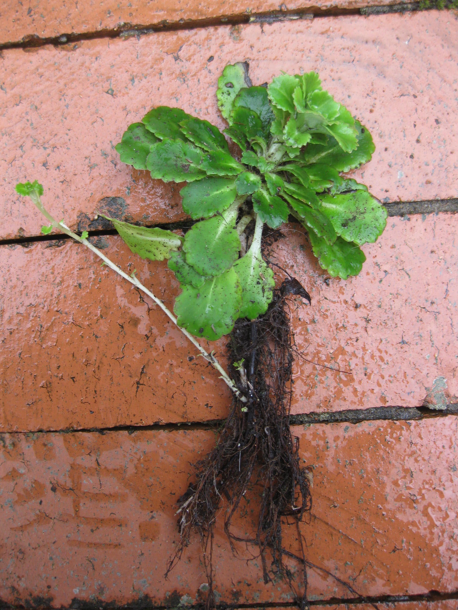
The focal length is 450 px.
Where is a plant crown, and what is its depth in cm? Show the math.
Position in the image: (252, 189)
Edges: (176, 314), (335, 102)
Size in the image = √((335 − 176)² + (314 − 102)²) = 265 px
Actual size ≈ 14.8 cm
Depth = focal length × actual size / size in the image = 450 × 14.8 / 265 = 25.1 cm
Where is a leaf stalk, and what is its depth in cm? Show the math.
Position in the image: (142, 288)
Edges: (32, 193), (246, 399)
Size in the image = √((246 − 32)² + (399 − 193)²) = 297 px
Actual size ≈ 17.4 cm
Depth = focal length × actual size / size in the image = 450 × 17.4 / 297 = 26.4 cm
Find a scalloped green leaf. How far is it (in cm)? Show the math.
Position in the image: (147, 240)
Edges: (103, 216), (177, 249)
Size in the image = √((177 − 103)² + (249 − 216)²) = 81 px
Actual size ≈ 4.6 cm
Depth = focal length × actual size / size in the image = 450 × 4.6 / 81 = 25.6 cm
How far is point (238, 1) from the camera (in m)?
0.28
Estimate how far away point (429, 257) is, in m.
0.28
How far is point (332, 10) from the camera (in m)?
0.28
